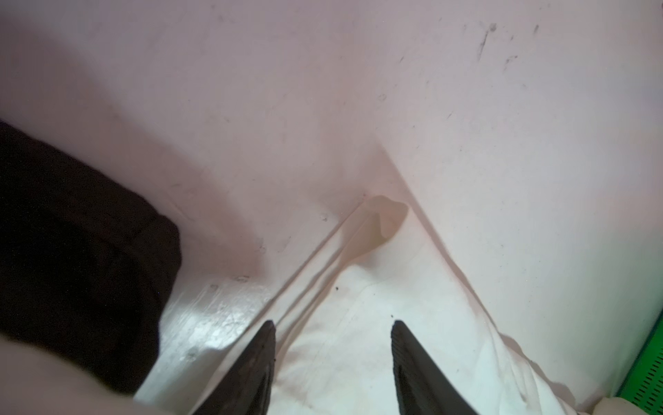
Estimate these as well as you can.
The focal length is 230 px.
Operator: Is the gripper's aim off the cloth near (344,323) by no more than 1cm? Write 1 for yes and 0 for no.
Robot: 0
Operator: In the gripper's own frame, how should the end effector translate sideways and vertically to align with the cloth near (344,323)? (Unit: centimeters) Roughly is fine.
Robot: right 1; down 3
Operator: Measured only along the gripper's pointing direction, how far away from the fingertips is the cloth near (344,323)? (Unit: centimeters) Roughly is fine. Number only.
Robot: 3
